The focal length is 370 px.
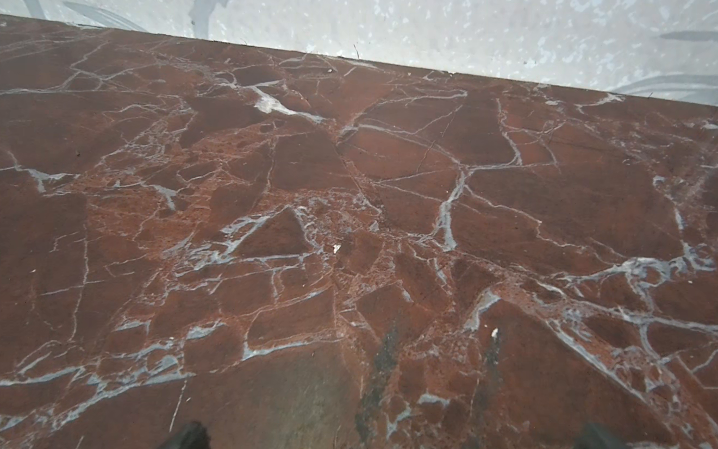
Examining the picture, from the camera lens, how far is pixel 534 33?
37.7 centimetres

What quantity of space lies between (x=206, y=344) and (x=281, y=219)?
0.279ft

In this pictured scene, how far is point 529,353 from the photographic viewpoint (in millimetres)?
184

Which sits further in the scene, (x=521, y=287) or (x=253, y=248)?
(x=253, y=248)

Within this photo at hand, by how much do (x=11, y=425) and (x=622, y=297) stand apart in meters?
0.309

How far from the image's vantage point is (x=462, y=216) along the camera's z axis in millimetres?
248

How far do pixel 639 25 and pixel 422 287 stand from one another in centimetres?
35.9

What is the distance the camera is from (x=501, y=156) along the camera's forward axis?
290mm

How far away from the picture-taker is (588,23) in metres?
0.360

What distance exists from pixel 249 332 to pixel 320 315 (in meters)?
0.037

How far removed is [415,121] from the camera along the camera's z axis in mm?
320

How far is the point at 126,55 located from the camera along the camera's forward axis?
1.274 ft

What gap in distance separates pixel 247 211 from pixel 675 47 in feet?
1.455

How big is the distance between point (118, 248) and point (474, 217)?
8.75 inches

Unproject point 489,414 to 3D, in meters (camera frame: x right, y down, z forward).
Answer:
(0.061, 0.083, 0.166)

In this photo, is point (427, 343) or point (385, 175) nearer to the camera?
point (427, 343)

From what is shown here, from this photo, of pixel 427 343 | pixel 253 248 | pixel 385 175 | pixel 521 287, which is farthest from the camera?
pixel 385 175

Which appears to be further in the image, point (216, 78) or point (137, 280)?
point (216, 78)

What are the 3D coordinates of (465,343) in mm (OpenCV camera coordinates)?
(57, 59, 189)

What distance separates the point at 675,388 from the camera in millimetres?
171

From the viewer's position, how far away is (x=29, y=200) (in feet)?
0.839

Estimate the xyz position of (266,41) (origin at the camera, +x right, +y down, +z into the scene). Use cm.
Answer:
(-10.5, -19.9, 44.2)

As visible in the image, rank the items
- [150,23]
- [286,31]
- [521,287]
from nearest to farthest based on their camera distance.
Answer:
[521,287]
[286,31]
[150,23]
